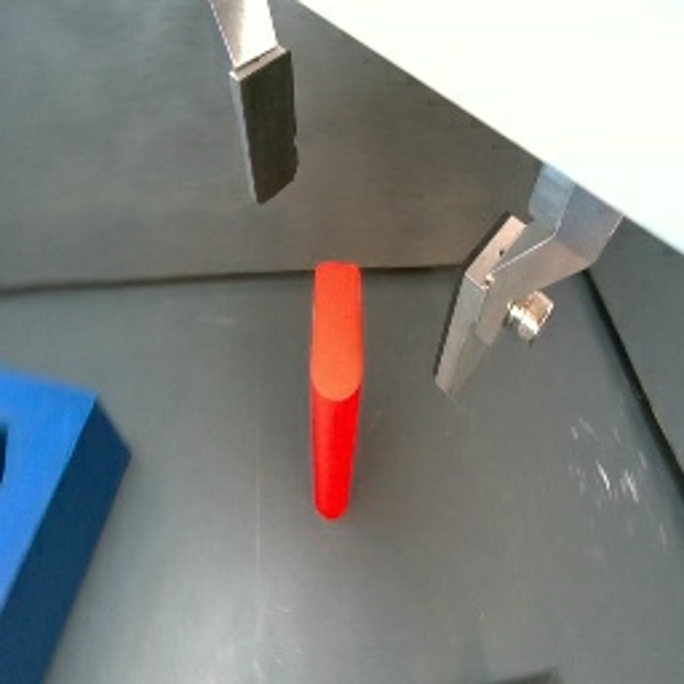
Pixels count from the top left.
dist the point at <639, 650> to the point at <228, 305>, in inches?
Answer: ~11.2 in.
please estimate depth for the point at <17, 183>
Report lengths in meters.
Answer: ~0.285 m.
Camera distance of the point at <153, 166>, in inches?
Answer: ~11.4 in.
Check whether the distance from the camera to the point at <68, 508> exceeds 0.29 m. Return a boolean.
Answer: False
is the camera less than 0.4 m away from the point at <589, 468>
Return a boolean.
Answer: True
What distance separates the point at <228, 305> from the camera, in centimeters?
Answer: ~30.3 cm.
